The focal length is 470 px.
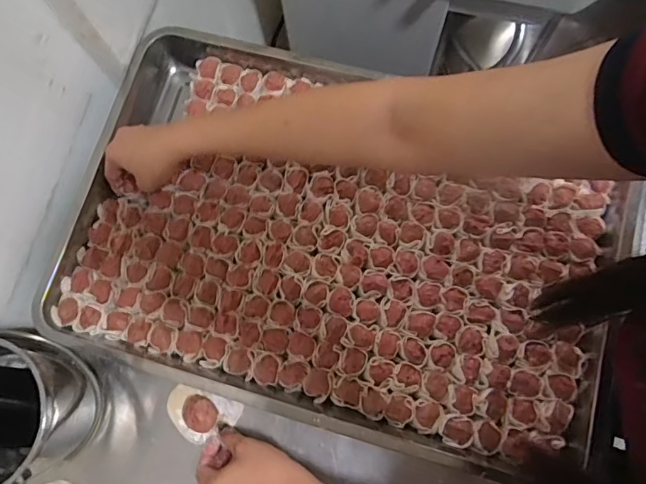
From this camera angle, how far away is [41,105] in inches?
19.95

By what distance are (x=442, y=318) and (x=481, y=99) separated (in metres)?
0.267

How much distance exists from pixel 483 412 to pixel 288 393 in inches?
7.81

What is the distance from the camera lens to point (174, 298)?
1.697 feet

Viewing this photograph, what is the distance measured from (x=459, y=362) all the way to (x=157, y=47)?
501mm

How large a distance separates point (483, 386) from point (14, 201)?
0.535m

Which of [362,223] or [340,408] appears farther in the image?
[362,223]

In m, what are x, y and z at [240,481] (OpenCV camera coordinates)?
(-0.075, 0.220, 0.429)

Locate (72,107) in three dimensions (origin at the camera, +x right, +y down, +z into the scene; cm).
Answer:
(-28.5, -15.2, 53.9)

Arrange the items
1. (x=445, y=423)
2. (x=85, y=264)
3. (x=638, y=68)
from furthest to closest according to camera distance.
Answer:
(x=85, y=264) → (x=445, y=423) → (x=638, y=68)

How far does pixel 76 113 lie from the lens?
0.544m

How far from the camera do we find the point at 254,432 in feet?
1.686

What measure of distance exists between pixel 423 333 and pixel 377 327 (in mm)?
48

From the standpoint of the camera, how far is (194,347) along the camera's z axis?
50.7 centimetres

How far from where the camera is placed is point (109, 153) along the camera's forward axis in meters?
0.492

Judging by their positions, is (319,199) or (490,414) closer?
(490,414)

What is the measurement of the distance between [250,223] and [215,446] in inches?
9.56

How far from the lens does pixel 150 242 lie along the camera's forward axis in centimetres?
52.9

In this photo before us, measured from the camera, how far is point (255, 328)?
501 mm

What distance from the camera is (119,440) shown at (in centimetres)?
50.8

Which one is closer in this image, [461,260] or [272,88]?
[461,260]

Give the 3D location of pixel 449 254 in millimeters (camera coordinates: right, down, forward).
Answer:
(137, 14, 515)

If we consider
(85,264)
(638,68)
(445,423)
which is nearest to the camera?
(638,68)
